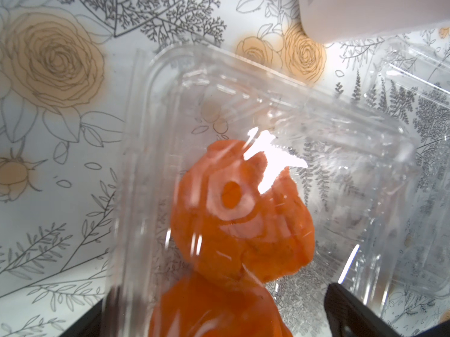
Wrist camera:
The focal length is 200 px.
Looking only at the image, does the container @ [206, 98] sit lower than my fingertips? No.
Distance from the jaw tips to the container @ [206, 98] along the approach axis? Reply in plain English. Counting only the direction the gripper points, the container @ [206, 98] is ahead of the jaw tips by 67 mm.
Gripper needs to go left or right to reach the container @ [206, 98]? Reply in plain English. From the hand's current position, the container @ [206, 98] is to the left.
